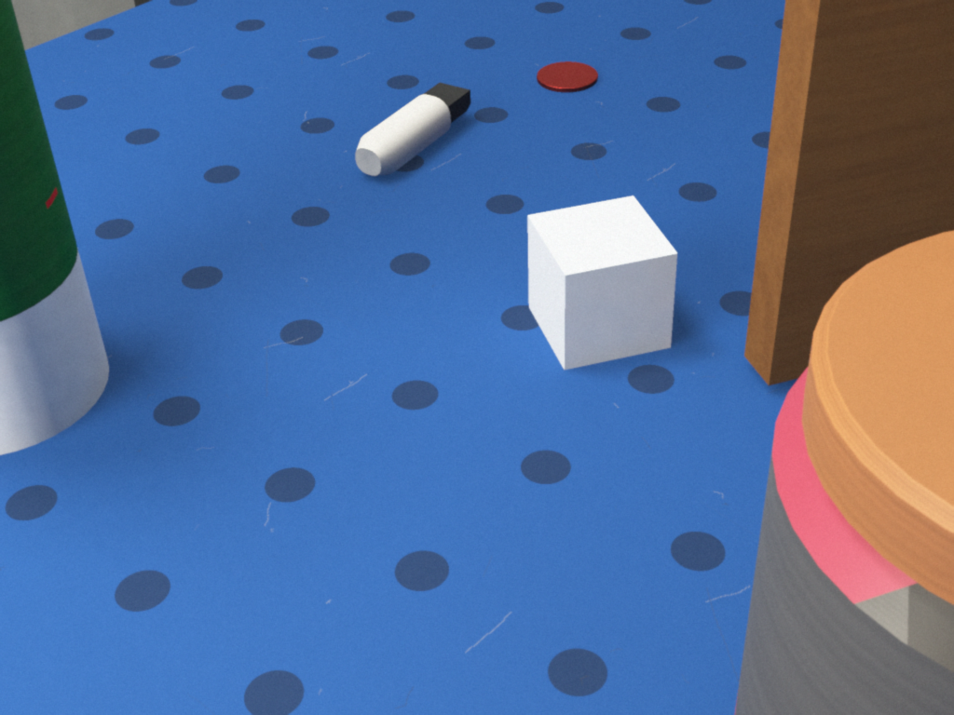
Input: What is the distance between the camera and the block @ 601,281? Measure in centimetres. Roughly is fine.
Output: Around 34 centimeters
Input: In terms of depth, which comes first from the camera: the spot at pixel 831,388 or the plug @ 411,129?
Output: The spot at pixel 831,388
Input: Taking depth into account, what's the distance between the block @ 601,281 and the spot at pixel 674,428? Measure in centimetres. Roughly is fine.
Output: Around 4 centimeters
